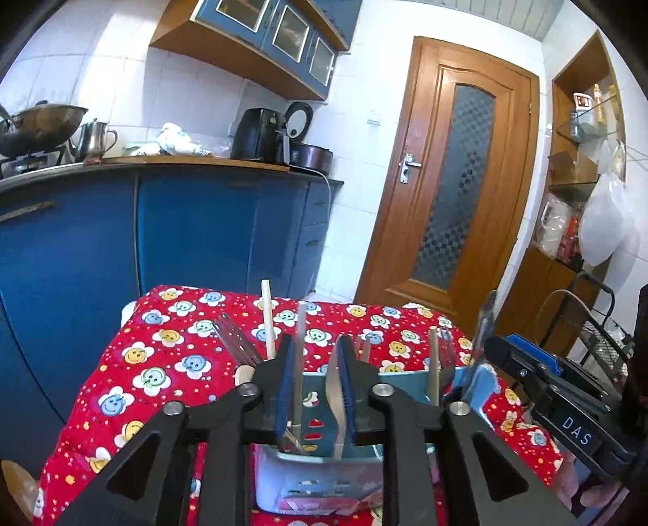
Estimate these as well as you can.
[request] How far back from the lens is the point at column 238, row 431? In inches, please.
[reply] roughly 2.3in
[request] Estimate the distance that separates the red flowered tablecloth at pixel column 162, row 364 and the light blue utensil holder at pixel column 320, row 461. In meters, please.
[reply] roughly 0.221m
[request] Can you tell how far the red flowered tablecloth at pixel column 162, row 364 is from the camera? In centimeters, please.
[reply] roughly 22.5cm
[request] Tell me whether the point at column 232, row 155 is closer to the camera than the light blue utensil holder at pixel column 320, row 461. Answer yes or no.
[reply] no
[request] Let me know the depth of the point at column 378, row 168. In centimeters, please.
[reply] roughly 136.1cm
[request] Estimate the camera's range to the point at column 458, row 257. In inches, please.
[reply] roughly 51.7in
